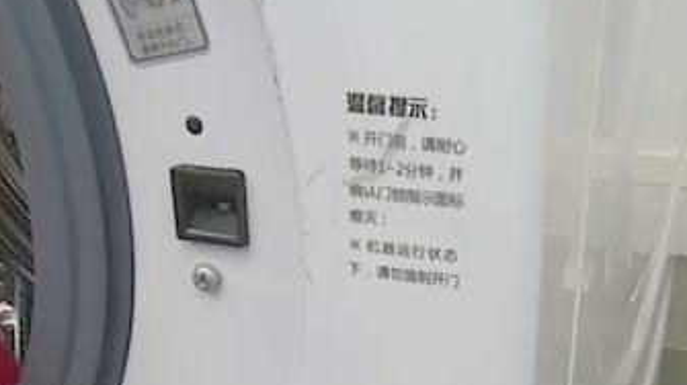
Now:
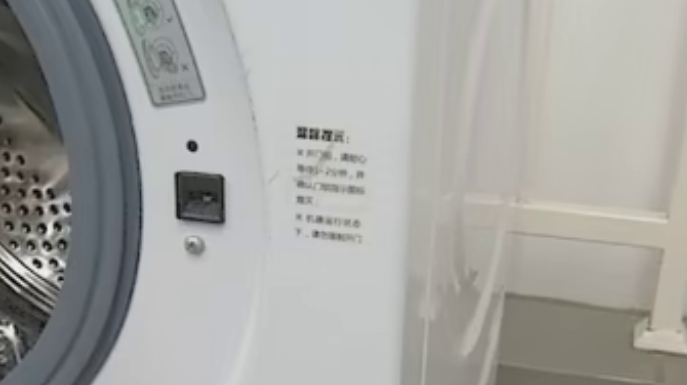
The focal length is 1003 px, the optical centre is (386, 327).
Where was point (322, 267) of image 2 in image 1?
[398, 318]
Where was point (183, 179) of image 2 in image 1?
[184, 177]
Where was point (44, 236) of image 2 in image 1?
hidden
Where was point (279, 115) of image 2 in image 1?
[316, 76]
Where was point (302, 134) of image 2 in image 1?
[356, 105]
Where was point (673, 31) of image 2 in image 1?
out of view
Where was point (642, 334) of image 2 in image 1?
out of view
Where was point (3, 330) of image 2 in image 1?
hidden
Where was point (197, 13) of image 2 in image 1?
out of view
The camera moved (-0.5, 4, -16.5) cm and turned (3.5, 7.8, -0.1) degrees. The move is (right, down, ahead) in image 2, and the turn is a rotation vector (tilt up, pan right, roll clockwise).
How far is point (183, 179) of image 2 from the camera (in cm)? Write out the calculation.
In image 1: (184, 177)
Lens distortion: small
Without the rotation = (184, 177) rotated by (-3.5, -7.8, 0.1) degrees = (39, 234)
Parallax in x = 39 − 183 = -144 px
Pixels from centre = 39 − 386 = -347 px
Depth = (focal length × move right − pixels from centre × move ahead) ÷ parallax = (1003 × (-0.5) − (-347) × (-16.5)) ÷ (-144) = (-501.5 − 5725.5) ÷ (-144) = -6227 ÷ (-144) = 43.2 cm
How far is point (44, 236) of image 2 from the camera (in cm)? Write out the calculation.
In image 1: hidden, so can't triangulate
Depth by eye ≈ 82.6 cm
